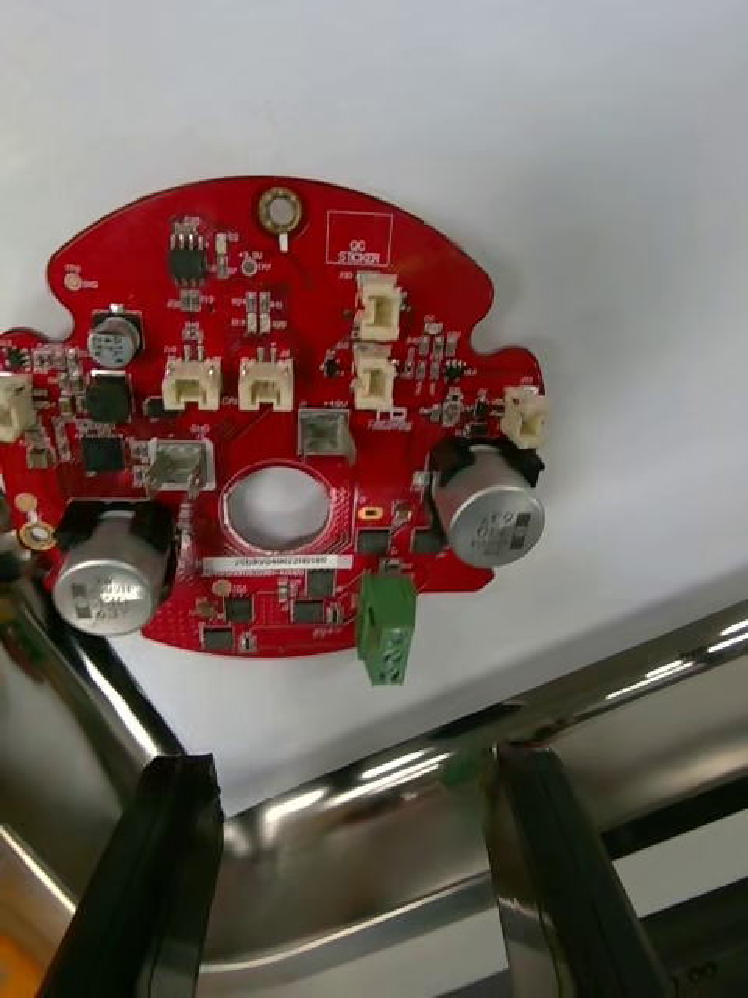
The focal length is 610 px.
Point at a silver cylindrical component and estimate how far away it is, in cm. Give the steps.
Location: (486, 510)
Endpoints: (453, 475), (523, 555)
Span in the image = sqrt((523 - 453)^2 + (555 - 475)^2) = 106 px
True span: about 1.7 cm
Depth = focal length * true span / span in the image = 610 * 1.7 / 106 = 9.8 cm
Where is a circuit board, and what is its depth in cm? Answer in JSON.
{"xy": [214, 337], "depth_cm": 9.3}
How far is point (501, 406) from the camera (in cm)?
10.5
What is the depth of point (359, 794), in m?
0.141
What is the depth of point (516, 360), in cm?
10.1
